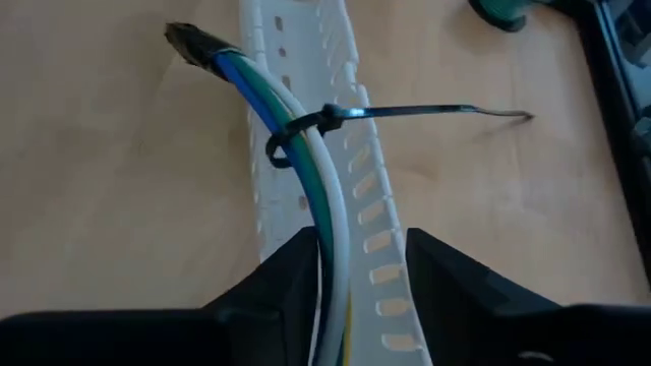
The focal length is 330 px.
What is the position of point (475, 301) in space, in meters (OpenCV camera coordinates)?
(0.028, 0.022, 0.061)

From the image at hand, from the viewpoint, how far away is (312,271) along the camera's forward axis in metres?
0.083

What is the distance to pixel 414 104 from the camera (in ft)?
0.767

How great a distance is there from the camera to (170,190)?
0.160 metres

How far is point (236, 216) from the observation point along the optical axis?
0.543 feet

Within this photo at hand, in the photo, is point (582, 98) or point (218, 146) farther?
point (582, 98)

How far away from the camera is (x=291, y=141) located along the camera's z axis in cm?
11.4

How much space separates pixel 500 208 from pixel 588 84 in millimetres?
205

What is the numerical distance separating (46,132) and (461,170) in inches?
9.24

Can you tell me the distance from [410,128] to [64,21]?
0.209 metres

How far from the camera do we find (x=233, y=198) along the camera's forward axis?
0.552 ft

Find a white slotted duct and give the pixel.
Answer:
(368,220)

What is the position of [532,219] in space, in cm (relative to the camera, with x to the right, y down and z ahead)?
(14.5, 2.4, 22.9)

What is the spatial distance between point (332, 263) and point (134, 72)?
0.156 meters

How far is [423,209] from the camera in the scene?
0.202m

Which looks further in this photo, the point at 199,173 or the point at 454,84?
the point at 454,84

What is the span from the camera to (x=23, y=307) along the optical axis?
0.126 meters

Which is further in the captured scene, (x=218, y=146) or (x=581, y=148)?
(x=581, y=148)
